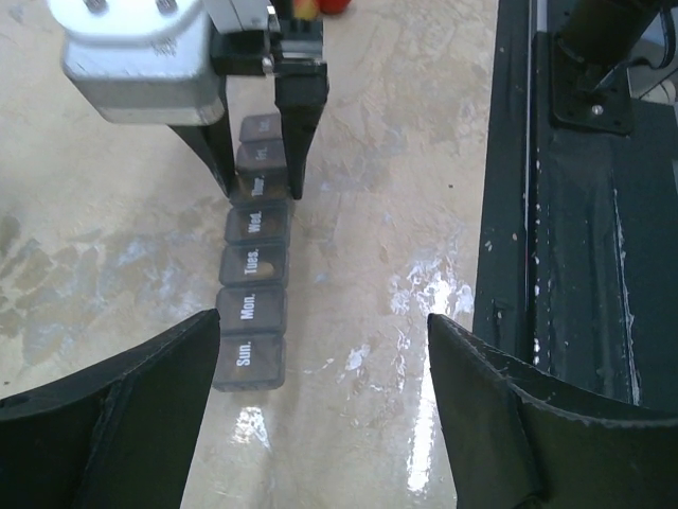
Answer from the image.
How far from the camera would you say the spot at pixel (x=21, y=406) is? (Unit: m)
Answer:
0.071
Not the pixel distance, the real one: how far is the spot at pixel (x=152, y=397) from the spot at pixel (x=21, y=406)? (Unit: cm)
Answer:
2.8
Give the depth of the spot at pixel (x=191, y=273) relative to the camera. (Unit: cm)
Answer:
28.1
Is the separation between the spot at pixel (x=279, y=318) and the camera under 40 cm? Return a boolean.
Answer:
true
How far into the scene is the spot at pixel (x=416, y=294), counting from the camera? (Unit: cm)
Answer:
28.5
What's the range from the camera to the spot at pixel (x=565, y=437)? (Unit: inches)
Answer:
2.4
